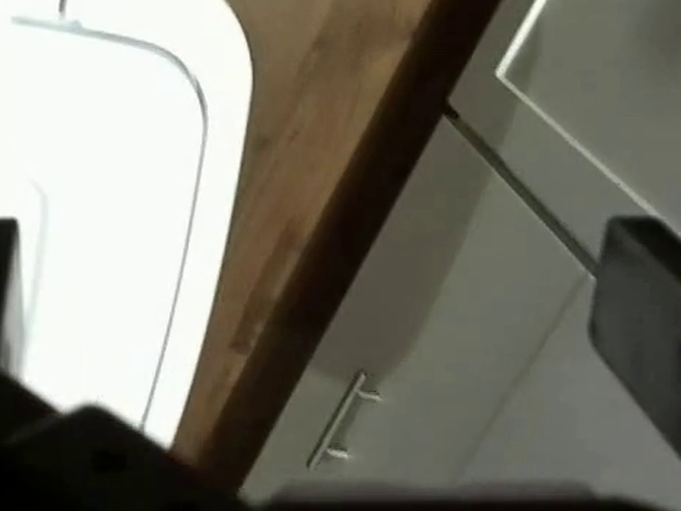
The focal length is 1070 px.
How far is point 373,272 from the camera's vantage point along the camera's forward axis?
116.6 centimetres

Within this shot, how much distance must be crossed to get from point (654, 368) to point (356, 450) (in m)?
0.97

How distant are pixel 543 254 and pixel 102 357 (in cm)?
45.3

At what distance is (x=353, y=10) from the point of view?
1206 mm

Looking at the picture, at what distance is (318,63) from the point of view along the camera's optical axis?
1.23 m

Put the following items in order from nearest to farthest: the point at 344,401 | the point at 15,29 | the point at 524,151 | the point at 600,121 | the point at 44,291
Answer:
the point at 15,29 < the point at 44,291 < the point at 600,121 < the point at 524,151 < the point at 344,401

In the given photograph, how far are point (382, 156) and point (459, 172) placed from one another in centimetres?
24.2

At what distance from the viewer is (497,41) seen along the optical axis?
1.09 meters

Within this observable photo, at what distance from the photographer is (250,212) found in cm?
130.5

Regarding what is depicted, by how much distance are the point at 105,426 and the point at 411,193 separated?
41.53 inches

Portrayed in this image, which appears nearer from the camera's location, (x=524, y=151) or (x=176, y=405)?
(x=176, y=405)

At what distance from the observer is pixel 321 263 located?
1.37m

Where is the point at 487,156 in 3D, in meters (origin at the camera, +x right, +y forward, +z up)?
(0.135, 1.061, 0.096)

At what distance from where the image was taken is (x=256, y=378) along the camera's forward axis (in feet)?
4.72

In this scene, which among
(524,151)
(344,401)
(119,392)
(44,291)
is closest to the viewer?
(44,291)

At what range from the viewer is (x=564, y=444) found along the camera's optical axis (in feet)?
2.91

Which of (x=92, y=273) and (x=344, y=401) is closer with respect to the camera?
(x=92, y=273)

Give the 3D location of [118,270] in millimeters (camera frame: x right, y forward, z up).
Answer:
(-126, 603, -10)

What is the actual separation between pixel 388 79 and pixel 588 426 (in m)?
0.53

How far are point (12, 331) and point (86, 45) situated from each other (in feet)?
1.40

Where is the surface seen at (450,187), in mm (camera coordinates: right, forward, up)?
(105, 1094, 68)

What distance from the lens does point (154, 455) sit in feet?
0.30

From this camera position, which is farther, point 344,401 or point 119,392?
point 344,401
